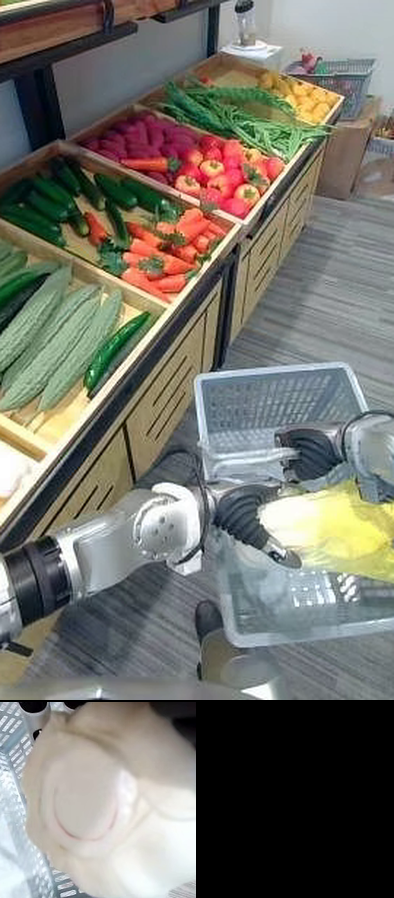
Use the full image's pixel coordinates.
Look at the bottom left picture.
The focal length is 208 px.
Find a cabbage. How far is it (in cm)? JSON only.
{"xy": [112, 801], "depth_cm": 7.0}
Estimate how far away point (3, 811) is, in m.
0.343
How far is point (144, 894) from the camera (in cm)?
7.9
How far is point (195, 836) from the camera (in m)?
0.071
